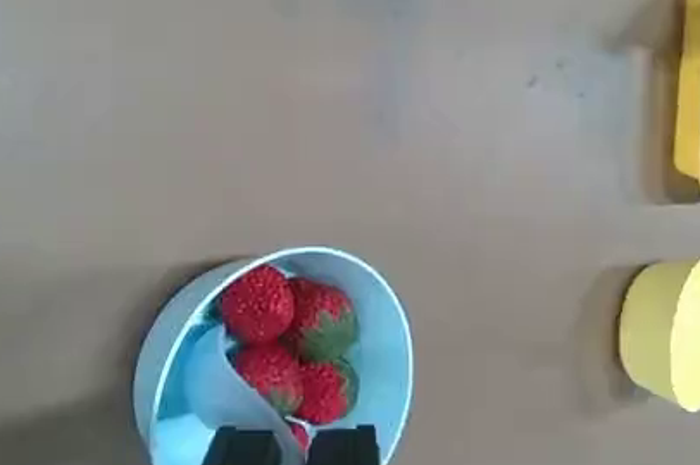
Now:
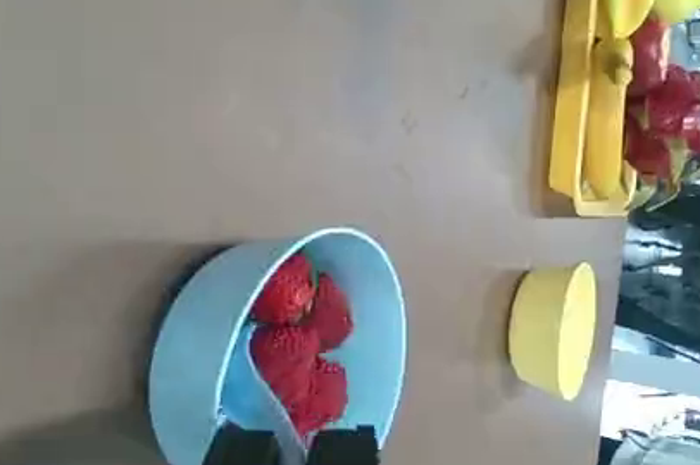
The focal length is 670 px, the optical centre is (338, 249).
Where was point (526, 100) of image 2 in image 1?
[633, 76]
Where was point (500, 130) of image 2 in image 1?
[595, 113]
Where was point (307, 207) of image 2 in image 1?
[324, 220]
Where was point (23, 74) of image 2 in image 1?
out of view
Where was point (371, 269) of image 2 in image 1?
[370, 284]
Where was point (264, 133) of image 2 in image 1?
[264, 152]
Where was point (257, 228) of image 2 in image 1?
[263, 244]
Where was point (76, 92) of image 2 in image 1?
[45, 138]
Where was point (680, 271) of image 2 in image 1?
out of view
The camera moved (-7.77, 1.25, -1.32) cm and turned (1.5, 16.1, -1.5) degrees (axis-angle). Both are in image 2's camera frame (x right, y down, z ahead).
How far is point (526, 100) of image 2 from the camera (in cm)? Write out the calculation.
Same point in image 1: (633, 76)
Lens distortion: small
Without the rotation = (633, 76) rotated by (-1.5, -16.1, 1.5) degrees = (431, 112)
Shift in x = 431 - 526 = -95 px
Pixels from centre = 431 - 338 = 93 px
Depth = (focal length * move right - pixels from centre * move ahead) / shift = (670 * (-7.77) - 93 * (-1.32)) / (-95) = (-5205.9 - (-122.76)) / (-95) = -5083.14 / (-95) = 53.5 cm
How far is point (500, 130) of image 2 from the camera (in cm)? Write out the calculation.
Same point in image 1: (595, 113)
Lens distortion: small
Without the rotation = (595, 113) rotated by (-1.5, -16.1, 1.5) degrees = (398, 143)
Shift in x = 398 - 500 = -102 px
Pixels from centre = 398 - 338 = 60 px
Depth = (focal length * move right - pixels from centre * move ahead) / shift = (670 * (-7.77) - 60 * (-1.32)) / (-102) = (-5205.9 - (-79.2)) / (-102) = -5126.7 / (-102) = 50.3 cm
